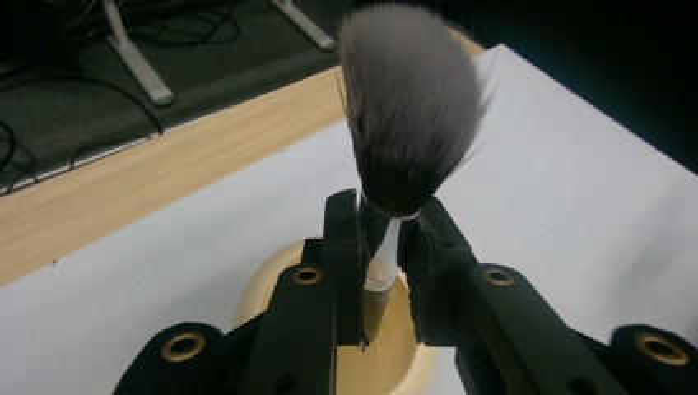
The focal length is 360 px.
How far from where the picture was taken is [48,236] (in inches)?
11.48

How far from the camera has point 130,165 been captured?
34.1 cm

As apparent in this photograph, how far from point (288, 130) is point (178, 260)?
184 mm

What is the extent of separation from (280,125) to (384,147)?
343 mm

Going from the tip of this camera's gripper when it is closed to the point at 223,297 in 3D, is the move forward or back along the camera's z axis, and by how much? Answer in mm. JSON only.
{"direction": "forward", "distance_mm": 152}

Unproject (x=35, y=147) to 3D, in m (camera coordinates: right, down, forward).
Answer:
(-0.946, -0.152, 1.069)

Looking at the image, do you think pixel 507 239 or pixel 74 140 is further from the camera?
pixel 74 140

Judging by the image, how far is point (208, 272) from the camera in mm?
275

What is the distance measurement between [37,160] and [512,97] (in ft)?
4.20

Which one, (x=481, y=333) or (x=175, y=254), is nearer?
(x=481, y=333)

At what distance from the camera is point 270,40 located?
1.50 m

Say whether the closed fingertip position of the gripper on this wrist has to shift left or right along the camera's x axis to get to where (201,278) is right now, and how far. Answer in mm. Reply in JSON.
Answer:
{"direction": "left", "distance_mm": 122}

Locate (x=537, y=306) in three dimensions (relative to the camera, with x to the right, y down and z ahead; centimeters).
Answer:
(3.3, 1.9, 6.3)

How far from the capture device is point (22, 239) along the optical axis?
28.7 centimetres

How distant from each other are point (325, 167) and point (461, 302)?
0.28 m

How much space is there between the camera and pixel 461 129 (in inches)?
2.81

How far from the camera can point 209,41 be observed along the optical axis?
143.5cm

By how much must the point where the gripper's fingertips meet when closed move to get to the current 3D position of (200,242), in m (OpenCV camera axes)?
(-0.130, 0.029, 0.173)

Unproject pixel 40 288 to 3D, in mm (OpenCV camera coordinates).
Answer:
(-218, 64, 250)

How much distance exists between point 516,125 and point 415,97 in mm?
409

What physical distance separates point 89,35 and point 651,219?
1.72 meters

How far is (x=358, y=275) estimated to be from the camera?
8.0 cm

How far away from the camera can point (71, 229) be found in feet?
0.98

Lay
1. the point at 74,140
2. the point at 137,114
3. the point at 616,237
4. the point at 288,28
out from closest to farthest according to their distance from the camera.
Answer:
the point at 616,237, the point at 74,140, the point at 137,114, the point at 288,28

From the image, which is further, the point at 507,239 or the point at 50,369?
the point at 507,239

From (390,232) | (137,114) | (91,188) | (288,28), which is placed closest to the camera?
(390,232)

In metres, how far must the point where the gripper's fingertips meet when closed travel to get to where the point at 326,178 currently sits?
0.23
